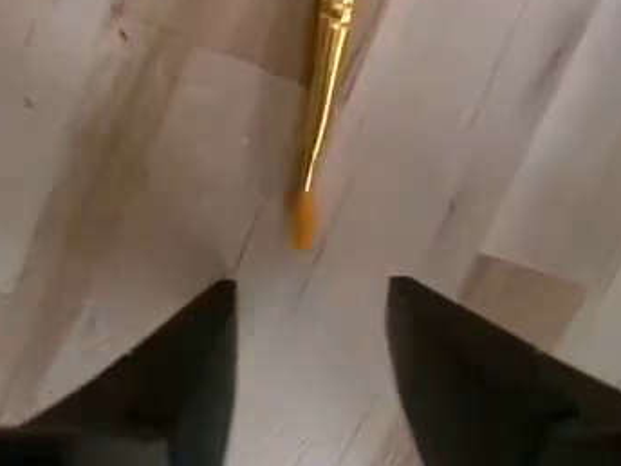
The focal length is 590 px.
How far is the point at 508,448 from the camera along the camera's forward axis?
67 mm

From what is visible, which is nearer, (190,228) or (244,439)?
(190,228)

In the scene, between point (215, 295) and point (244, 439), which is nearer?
point (215, 295)

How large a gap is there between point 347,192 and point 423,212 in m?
0.018

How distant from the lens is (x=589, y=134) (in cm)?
13.0

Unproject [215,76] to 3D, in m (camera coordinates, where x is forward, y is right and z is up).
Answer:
(0.094, -0.016, 0.026)

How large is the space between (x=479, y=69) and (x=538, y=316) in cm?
6.4

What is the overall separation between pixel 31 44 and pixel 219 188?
0.124 feet

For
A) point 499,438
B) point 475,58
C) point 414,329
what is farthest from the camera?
point 475,58

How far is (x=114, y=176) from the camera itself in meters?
0.094

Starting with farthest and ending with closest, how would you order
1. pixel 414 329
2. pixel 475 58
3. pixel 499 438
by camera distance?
pixel 475 58
pixel 414 329
pixel 499 438

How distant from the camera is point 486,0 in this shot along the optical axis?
0.108 m

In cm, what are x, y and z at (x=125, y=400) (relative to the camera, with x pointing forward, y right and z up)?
(6.2, -2.0, -1.8)

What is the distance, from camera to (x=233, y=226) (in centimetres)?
10.6

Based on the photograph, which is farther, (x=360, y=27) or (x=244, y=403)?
(x=244, y=403)

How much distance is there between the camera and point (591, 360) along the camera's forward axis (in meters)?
0.159

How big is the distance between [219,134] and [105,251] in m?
0.028

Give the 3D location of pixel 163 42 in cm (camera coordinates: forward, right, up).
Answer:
(8.9, -2.3, 3.0)

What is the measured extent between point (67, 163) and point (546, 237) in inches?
4.08

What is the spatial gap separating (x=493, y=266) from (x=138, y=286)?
0.078 meters

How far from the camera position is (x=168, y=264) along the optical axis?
0.103 m

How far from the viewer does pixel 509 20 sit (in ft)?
0.367

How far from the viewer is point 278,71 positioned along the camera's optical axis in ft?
0.321
